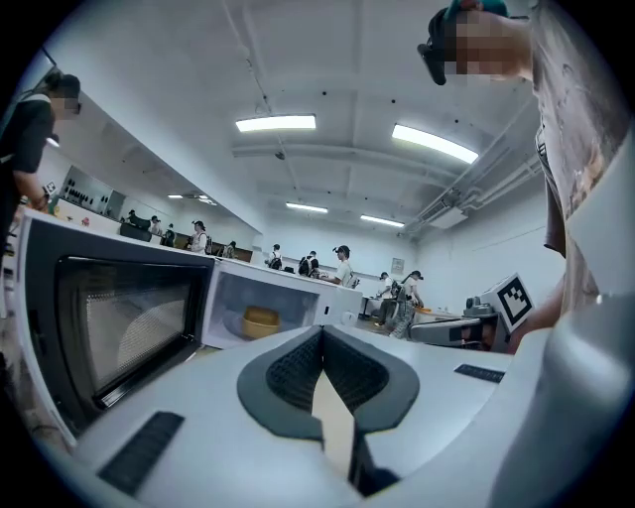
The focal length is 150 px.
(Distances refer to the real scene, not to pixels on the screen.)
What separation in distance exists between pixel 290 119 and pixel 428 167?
8.378ft

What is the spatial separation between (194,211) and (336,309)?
19.085ft

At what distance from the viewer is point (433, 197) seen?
9.891ft

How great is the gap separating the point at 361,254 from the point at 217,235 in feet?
15.844

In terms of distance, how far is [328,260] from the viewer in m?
4.811

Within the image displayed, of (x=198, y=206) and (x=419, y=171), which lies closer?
(x=419, y=171)

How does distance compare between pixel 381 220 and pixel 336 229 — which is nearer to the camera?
pixel 381 220

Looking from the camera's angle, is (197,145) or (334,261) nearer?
(197,145)

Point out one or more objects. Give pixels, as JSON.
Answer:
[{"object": "container", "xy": [262, 320]}]

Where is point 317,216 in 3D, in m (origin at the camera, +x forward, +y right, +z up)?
(5.020, -0.035, 1.222)

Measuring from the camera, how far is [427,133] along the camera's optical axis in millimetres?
1206

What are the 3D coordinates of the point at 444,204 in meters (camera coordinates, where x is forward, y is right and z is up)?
(2.442, 2.566, 0.972)

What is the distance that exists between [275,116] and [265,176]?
251.8 cm

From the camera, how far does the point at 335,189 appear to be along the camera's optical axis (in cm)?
381.9

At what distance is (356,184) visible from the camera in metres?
3.437

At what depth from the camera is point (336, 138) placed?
2.408 m

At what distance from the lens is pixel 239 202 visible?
3.643 m

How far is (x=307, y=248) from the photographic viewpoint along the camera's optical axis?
4954 mm
